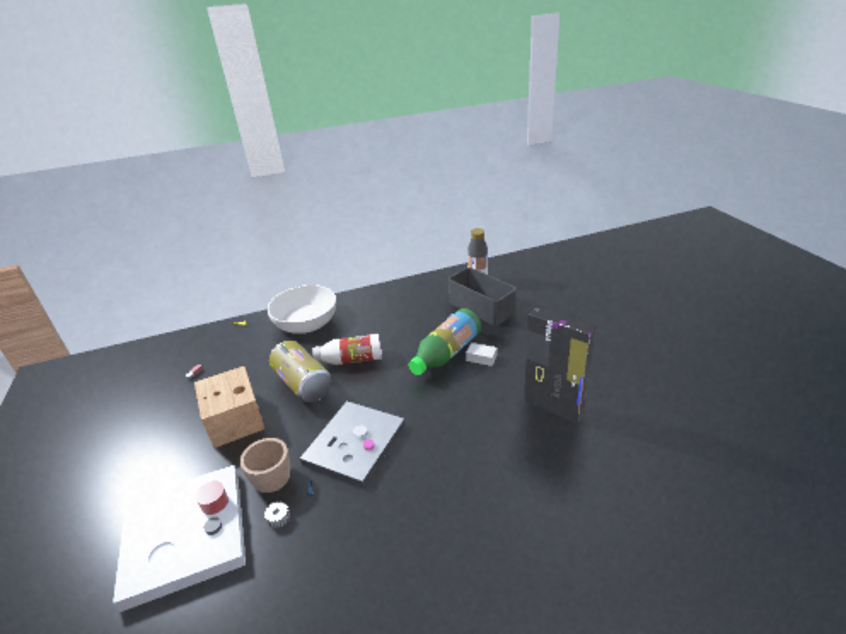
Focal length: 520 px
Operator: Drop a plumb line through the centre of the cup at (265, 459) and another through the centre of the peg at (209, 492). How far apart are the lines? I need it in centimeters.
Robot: 8
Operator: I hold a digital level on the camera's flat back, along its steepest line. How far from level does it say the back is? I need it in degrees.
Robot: 55
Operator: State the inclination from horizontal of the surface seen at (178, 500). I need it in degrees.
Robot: 0
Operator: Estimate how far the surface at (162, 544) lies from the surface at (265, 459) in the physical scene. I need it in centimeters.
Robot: 17
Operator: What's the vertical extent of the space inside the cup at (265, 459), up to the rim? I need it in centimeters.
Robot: 5
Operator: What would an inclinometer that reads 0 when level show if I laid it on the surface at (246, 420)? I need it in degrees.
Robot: 90
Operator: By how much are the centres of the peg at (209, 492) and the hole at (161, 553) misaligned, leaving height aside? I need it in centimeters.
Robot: 8
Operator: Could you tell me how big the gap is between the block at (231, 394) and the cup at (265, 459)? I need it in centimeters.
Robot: 7
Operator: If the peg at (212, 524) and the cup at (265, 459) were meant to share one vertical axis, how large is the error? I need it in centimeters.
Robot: 11
